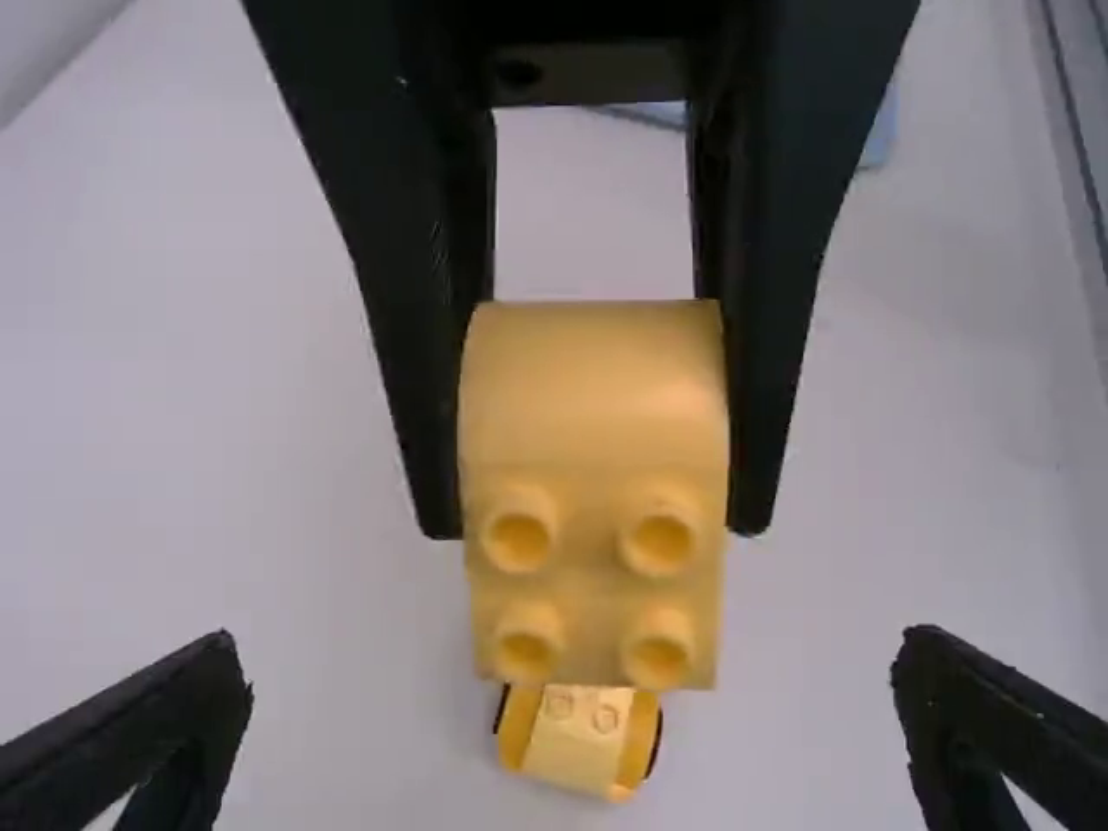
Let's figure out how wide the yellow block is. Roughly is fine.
Approximately 0.03 m.
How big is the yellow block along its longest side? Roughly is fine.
Approximately 0.05 m.
